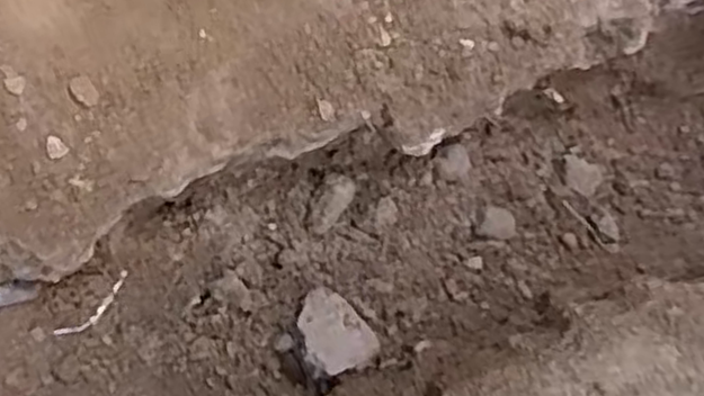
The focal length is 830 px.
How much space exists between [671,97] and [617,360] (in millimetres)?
259

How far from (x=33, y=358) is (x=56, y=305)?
35 millimetres

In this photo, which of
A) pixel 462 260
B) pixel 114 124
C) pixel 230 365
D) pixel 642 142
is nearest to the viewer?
pixel 114 124

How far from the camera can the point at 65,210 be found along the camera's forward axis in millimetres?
416

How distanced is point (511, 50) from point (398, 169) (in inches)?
4.01

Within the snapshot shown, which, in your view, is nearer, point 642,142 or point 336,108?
point 336,108

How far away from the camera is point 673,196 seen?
62.2cm

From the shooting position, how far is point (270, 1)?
47.9 cm

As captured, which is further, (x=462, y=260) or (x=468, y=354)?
(x=462, y=260)

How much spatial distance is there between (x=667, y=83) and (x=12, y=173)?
44.6 centimetres

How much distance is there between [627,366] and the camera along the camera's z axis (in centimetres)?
44.6

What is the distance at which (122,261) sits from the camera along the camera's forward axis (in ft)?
1.531

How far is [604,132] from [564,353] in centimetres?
22.1

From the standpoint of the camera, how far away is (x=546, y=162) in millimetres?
592

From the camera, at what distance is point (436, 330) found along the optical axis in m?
0.527

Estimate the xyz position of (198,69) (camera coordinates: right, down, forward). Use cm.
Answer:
(-8.6, -7.2, 45.7)

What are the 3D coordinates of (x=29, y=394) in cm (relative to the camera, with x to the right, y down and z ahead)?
(-18.2, 11.2, 44.9)

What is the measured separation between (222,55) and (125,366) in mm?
189

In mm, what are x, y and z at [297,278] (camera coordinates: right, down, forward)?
(-35, 50, 515)

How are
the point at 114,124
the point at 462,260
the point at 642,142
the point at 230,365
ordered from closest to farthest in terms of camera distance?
the point at 114,124, the point at 230,365, the point at 462,260, the point at 642,142

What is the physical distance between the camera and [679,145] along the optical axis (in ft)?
2.118

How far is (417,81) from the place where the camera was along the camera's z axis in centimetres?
47.6

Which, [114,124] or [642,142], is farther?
[642,142]
